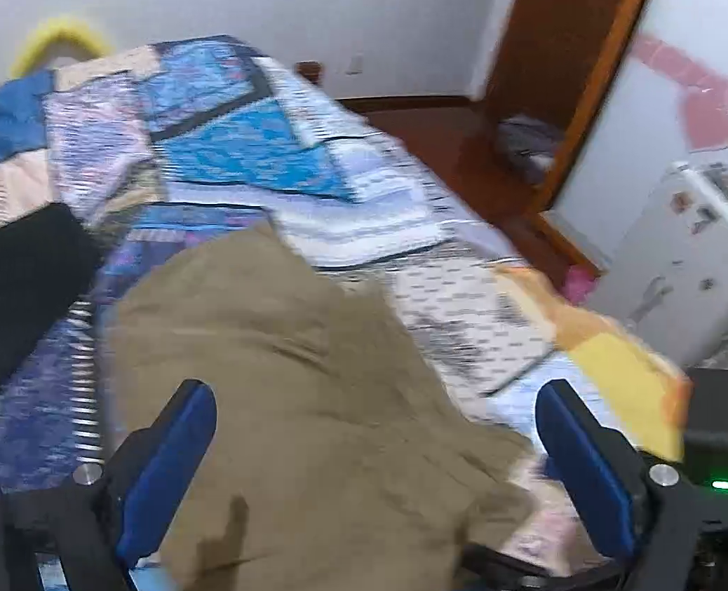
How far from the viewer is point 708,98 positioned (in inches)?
34.09

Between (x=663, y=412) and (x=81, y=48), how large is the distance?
174.7 centimetres

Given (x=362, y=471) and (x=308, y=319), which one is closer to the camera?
(x=362, y=471)

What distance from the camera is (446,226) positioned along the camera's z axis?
60.4cm

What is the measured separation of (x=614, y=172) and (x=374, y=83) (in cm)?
126.6

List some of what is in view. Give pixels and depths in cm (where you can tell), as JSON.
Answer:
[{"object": "olive pants", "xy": [304, 432], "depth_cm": 23.9}, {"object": "patchwork bedspread", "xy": [233, 145]}, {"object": "white cabinet", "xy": [703, 264], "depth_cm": 73.8}]

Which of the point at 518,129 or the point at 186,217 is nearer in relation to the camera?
the point at 186,217

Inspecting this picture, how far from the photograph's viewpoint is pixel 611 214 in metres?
1.29

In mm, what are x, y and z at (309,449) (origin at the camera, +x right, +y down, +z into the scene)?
(-31, 86, 230)

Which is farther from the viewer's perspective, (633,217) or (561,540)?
(633,217)

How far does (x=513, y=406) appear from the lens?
1.281 feet

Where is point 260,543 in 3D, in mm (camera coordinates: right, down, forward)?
(-51, 123, 183)

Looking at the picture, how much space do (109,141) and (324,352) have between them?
567 mm

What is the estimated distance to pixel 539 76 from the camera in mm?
1930

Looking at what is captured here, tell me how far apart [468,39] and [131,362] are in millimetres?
2440

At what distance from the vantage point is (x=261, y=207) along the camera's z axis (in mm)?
469

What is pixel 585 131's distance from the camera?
4.100 ft

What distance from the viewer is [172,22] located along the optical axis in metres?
1.21
